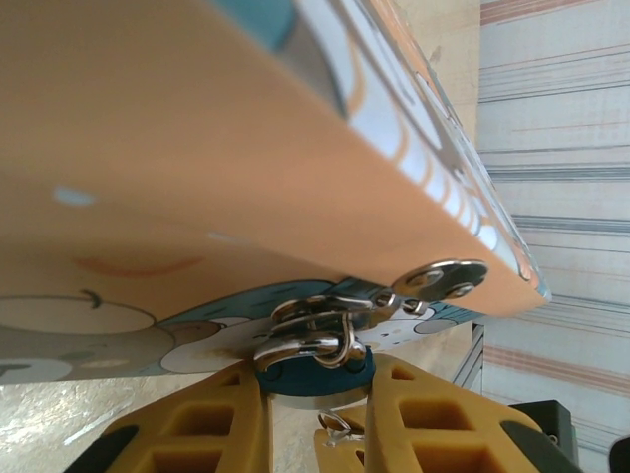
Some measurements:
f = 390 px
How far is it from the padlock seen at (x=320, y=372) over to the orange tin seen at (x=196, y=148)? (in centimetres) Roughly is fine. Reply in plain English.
About 6 cm.
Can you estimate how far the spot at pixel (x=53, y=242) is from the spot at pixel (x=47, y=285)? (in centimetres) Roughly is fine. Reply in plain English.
Just about 1 cm.
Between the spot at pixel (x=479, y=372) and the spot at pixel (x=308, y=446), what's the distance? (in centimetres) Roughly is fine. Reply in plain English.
It's about 50 cm.
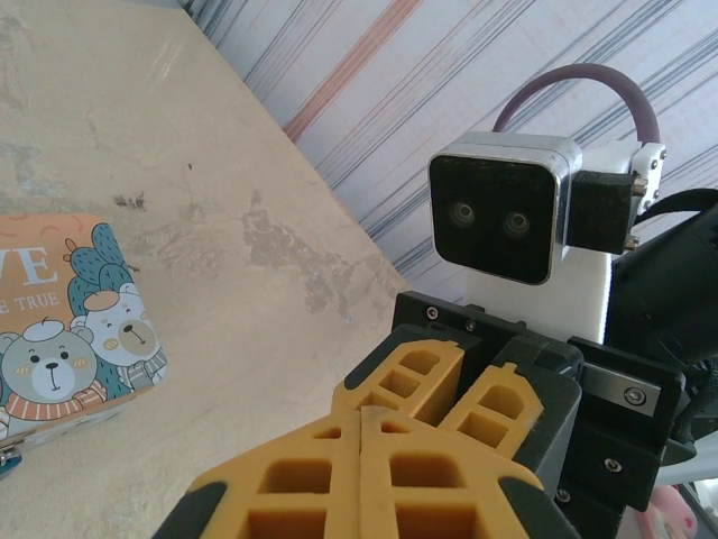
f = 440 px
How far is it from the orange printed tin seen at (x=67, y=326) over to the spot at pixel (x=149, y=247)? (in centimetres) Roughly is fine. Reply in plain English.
About 16 cm.
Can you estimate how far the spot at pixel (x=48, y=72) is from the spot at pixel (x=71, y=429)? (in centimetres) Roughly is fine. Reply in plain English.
Just about 35 cm.
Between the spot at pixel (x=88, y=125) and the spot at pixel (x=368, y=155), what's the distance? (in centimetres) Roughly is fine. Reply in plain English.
It's about 41 cm.
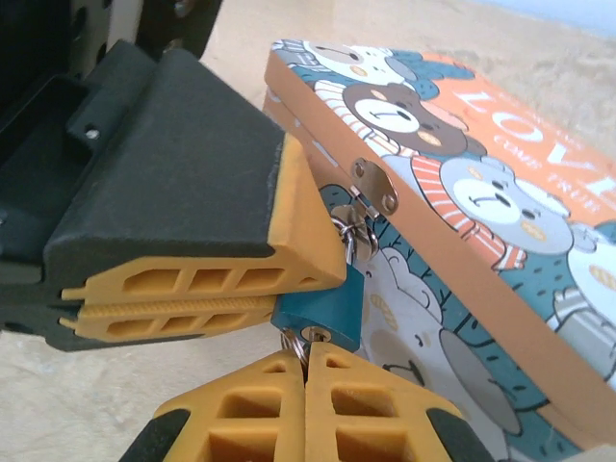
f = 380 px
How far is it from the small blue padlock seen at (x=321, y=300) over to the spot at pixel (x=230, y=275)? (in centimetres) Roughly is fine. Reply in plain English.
About 3 cm.
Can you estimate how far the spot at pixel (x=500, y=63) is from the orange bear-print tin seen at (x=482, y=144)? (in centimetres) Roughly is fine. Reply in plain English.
Just about 27 cm.
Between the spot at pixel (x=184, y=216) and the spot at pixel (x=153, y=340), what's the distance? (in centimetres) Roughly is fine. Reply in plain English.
It's about 5 cm.
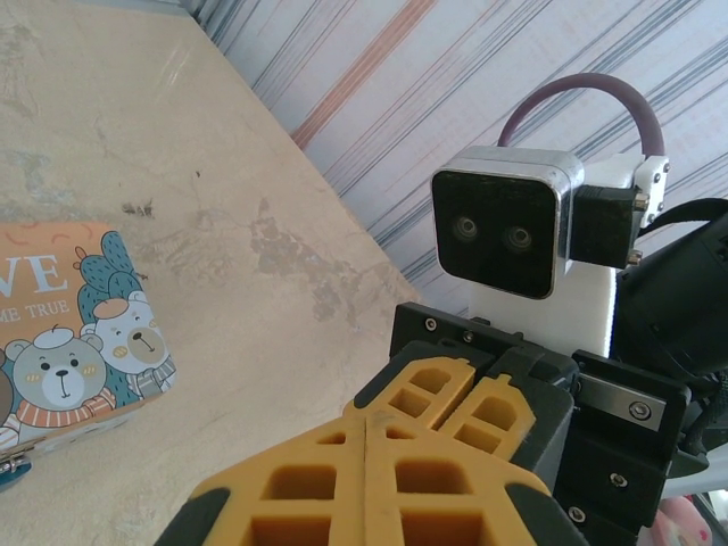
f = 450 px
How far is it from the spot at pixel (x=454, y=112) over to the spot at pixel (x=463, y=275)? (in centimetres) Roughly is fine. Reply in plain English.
About 56 cm.
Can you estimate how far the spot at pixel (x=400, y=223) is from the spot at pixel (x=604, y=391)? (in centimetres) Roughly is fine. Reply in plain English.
Just about 62 cm.
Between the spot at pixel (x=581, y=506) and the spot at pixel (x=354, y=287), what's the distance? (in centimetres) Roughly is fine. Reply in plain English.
It's about 46 cm.
